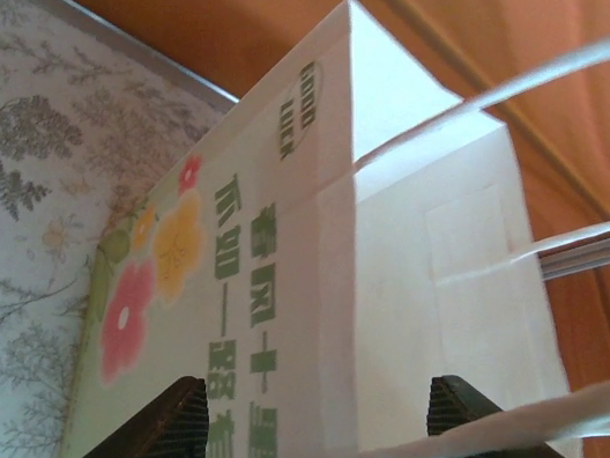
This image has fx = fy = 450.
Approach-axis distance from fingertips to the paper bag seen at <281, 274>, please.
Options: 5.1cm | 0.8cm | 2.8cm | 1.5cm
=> 5.1cm
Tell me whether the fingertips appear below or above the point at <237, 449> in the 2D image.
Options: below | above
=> above
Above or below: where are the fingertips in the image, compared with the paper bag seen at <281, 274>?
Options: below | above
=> below
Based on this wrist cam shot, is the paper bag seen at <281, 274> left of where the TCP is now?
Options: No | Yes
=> Yes
